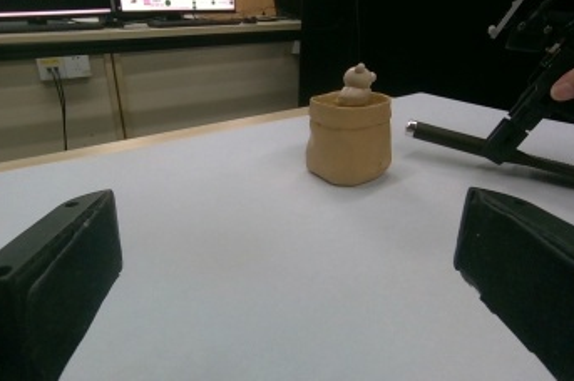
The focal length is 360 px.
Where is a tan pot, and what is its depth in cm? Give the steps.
Pixel: (348, 151)
Endpoints: (310, 138), (390, 138)
Size in pixels = 390 - 310 = 80 px
Real size ≈ 7.7 cm
Distance = focal length · real size / size in pixels = 360 · 7.7 / 80 = 34.6 cm
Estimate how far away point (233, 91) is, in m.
1.649
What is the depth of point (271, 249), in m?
0.262
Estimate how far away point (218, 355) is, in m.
0.184
